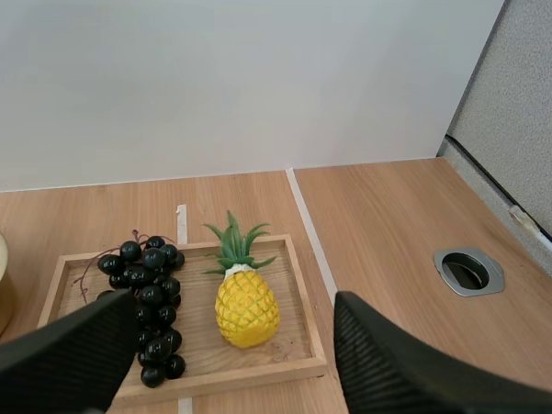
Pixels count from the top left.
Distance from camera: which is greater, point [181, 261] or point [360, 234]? point [360, 234]
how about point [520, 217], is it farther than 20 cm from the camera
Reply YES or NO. YES.
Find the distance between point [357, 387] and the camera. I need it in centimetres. 8.9
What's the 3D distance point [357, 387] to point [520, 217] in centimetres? 47.0
